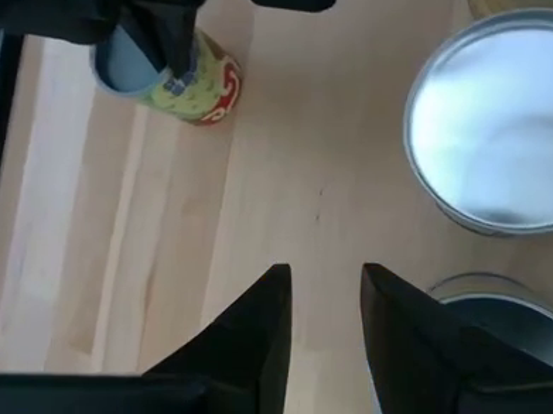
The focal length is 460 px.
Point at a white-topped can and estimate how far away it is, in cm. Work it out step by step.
Pixel: (528, 120)
Endpoints: (517, 10), (545, 231)
Span in pixels = sqrt((545 - 517)^2 + (231 - 10)^2) = 223 px
True span ≈ 6.8 cm
Distance = focal length * true span / span in pixels = 460 * 6.8 / 223 = 14.0 cm
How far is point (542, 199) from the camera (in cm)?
13.5
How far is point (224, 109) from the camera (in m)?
0.328
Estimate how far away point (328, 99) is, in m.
0.312
